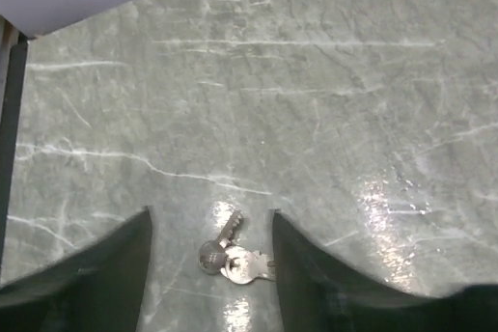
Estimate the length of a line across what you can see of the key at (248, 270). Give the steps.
True size ~ 1.8 cm
Opposite edges: (248, 250), (248, 283)
Apparent size = 283 - 250 = 33 px
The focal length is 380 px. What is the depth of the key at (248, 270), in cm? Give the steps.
Depth = focal length * true size / apparent size = 380 * 1.8 / 33 = 20.7 cm
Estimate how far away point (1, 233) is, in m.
0.287
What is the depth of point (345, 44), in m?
0.242
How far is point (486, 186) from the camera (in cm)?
18.8
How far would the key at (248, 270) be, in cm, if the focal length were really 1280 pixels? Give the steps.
Depth = focal length * true size / apparent size = 1280 * 1.8 / 33 = 69.8 cm
